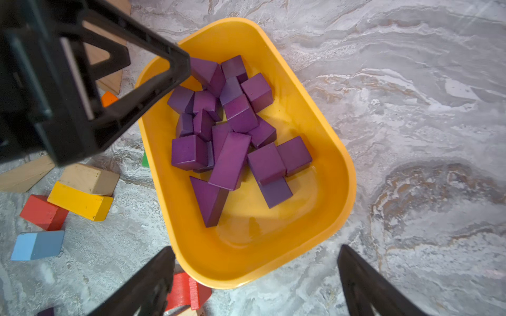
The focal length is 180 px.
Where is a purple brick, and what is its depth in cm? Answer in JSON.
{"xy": [257, 89], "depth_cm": 21.6}
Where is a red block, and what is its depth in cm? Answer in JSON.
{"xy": [51, 214], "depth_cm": 24.0}
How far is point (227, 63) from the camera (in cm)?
23.5
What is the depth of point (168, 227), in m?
0.155
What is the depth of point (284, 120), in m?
0.229
